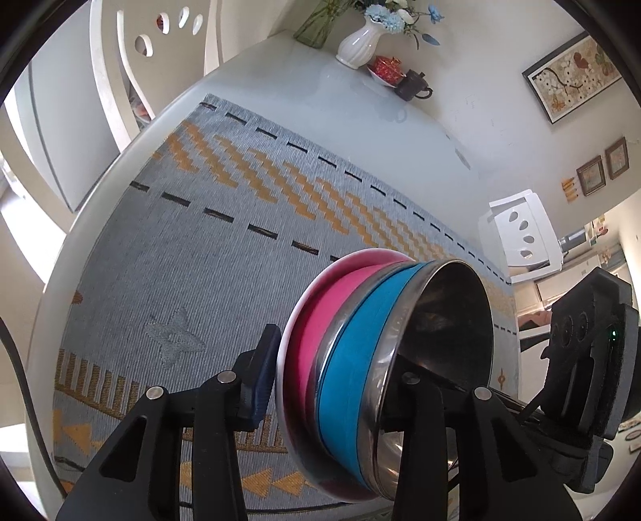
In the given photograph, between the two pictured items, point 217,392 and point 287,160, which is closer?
point 217,392

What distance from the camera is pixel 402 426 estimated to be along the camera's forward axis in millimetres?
69

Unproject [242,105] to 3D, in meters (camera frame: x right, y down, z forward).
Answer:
(-0.093, -0.200, 0.246)

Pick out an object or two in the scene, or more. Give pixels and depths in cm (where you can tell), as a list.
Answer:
- dark teapot [413, 84]: 55.3 cm
- grey woven mat [200, 261]: 16.5 cm
- blue bowl [353, 353]: 8.3 cm
- red dish [387, 68]: 50.7 cm
- pink bowl [317, 321]: 10.5 cm
- white vase [357, 44]

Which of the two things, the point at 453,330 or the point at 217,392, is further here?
the point at 453,330

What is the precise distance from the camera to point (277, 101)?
0.282 metres

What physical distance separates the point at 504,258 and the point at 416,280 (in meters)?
0.638

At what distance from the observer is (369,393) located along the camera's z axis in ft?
0.235

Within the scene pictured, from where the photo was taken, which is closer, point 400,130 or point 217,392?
point 217,392

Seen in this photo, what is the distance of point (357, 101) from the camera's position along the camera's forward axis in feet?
1.335

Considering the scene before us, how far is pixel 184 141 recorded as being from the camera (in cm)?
19.0

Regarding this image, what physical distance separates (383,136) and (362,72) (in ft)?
1.209

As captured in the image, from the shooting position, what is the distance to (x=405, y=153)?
1.331ft

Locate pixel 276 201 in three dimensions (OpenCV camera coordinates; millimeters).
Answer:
(-38, -61, 219)

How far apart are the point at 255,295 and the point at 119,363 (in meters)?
0.113

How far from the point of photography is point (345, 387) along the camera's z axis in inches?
3.09

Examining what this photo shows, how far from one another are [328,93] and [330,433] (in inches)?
18.63

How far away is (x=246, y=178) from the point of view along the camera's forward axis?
0.210m
